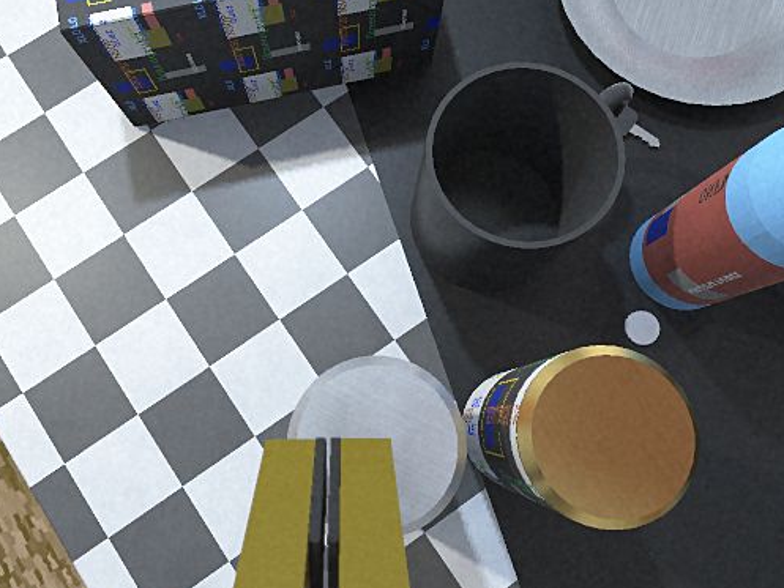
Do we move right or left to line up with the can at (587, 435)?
right
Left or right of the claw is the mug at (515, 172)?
right
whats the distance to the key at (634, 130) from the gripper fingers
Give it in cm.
32.3
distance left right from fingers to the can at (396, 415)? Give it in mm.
22 right
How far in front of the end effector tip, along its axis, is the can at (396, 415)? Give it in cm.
7.1
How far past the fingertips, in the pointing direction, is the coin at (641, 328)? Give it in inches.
7.6
